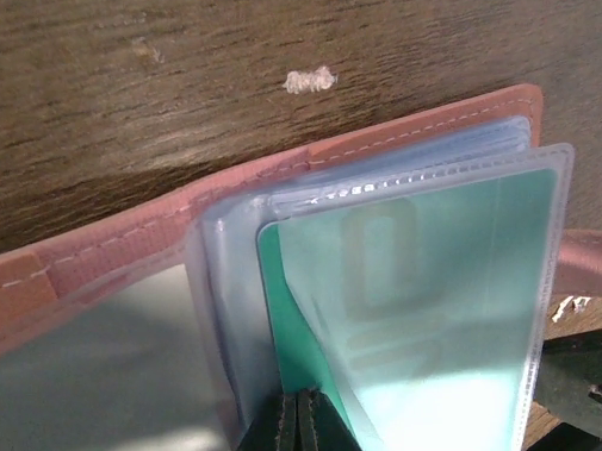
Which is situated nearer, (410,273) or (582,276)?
(410,273)

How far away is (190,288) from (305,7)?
46mm

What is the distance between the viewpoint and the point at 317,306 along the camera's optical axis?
0.082 metres

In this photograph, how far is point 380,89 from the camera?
83mm

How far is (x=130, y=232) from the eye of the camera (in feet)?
0.215

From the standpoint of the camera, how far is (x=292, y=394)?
87 mm

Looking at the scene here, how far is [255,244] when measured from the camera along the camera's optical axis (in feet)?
0.242

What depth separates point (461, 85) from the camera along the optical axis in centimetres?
9.3

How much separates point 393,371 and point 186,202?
2.17 inches

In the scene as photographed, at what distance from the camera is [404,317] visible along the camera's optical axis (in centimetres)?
8.8

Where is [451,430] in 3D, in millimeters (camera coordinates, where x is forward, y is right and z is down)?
(107, 35, 48)

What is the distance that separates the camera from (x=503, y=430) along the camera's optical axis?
0.365 feet

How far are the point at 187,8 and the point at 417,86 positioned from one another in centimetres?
4.4

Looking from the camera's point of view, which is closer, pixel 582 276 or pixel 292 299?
pixel 292 299

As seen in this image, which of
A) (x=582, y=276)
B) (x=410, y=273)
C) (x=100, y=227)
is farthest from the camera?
(x=582, y=276)

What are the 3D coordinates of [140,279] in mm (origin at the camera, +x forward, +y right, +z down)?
(68, -24, 8)

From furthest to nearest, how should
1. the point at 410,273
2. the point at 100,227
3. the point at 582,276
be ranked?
1. the point at 582,276
2. the point at 410,273
3. the point at 100,227

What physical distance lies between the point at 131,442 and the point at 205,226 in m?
0.038

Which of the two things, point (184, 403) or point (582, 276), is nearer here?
point (184, 403)

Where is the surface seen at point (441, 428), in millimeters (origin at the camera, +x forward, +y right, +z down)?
(106, 33, 48)

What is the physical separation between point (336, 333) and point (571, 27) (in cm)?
8.4

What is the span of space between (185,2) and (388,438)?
0.311 ft

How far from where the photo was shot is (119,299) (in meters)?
0.067
